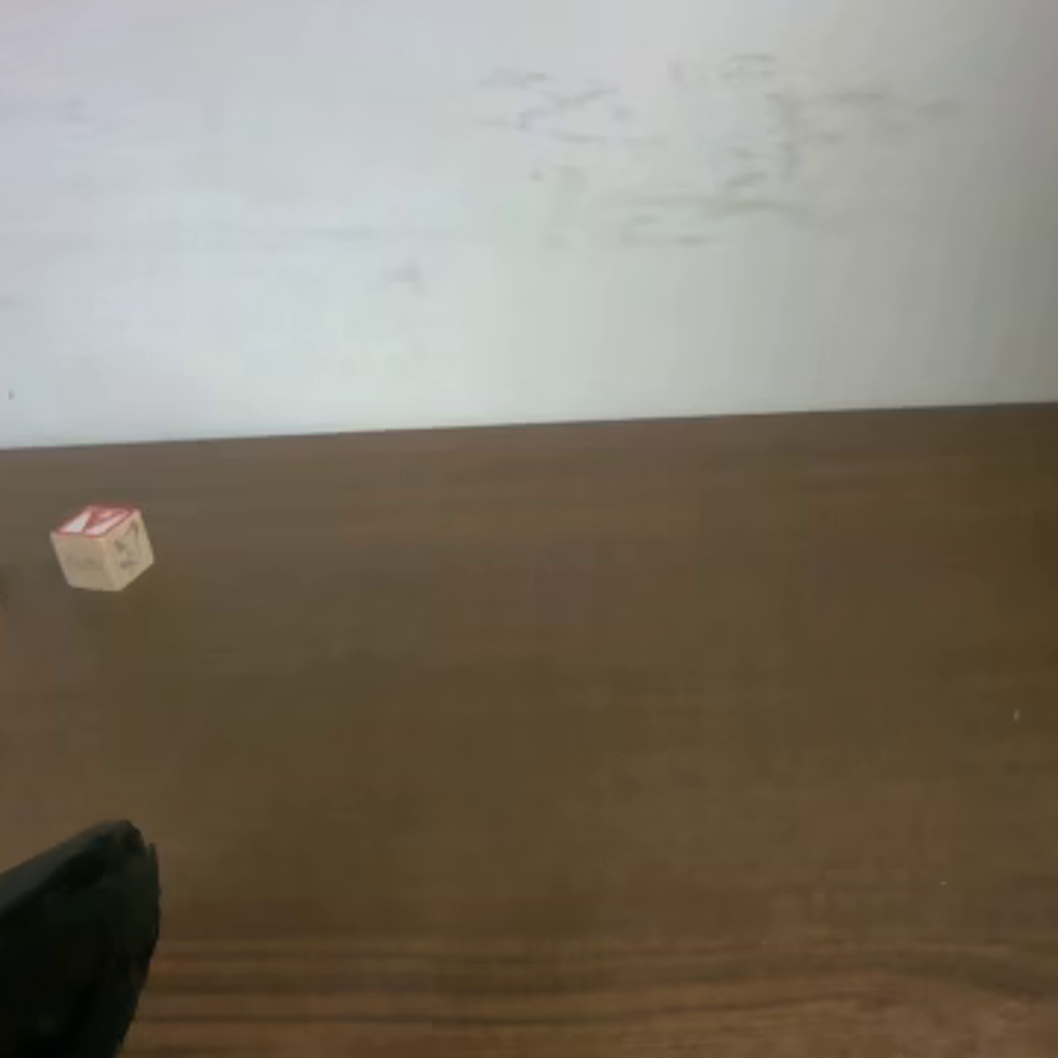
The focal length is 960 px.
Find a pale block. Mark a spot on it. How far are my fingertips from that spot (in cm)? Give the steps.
Where the fingertips would meet: at (609, 876), depth ≈ 9.5 cm
Pale block: at (101, 542), depth ≈ 45.7 cm
Forward = object depth - fingertip depth = 45.7 - 9.5 = 36.2 cm
Right of the fingertips ≈ -24.5 cm
Down from the fingertips ≈ -2.7 cm
Total distance = √(forward² + right² + down²) = √(36.2² + (-24.5)² + (-2.7)²) = 43.8 cm
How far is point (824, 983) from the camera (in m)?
0.273
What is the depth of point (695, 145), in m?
0.554
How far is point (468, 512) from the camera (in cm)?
53.3
